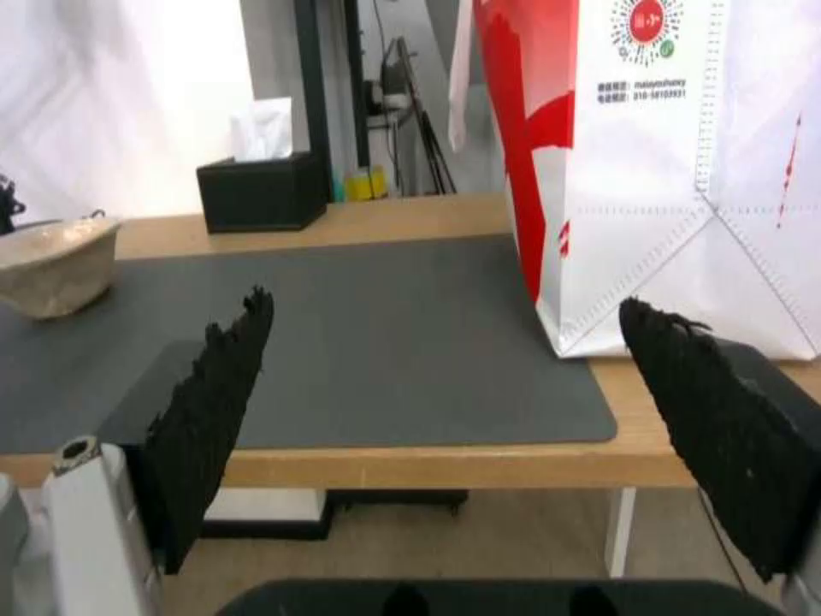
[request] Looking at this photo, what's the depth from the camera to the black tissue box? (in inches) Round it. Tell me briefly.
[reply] About 30 inches.
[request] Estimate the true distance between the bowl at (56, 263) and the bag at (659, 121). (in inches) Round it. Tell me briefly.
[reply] roughly 25 inches
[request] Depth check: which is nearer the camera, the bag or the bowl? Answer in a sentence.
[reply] The bag is closer to the camera.
